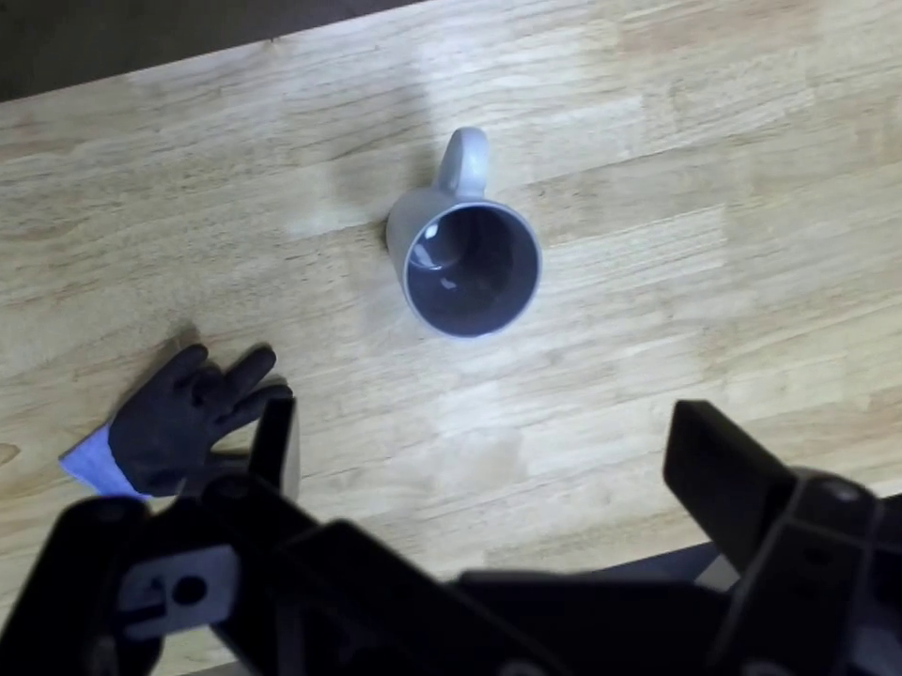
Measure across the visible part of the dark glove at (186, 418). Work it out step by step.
Physical size ≈ 12.5 cm
Edge pixels: (111, 452), (255, 388)
Size in pixels = √((255 − 111)² + (452 − 388)²) = 158 px
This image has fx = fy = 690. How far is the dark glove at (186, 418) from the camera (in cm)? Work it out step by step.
Depth = focal length × physical size ÷ size in pixels = 690 × 12.5 ÷ 158 = 54.6 cm
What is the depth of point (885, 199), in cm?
55.1
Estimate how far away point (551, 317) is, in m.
0.559
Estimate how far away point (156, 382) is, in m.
0.525
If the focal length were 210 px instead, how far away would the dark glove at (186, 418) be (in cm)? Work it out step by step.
Depth = focal length × physical size ÷ size in pixels = 210 × 12.5 ÷ 158 = 16.6 cm
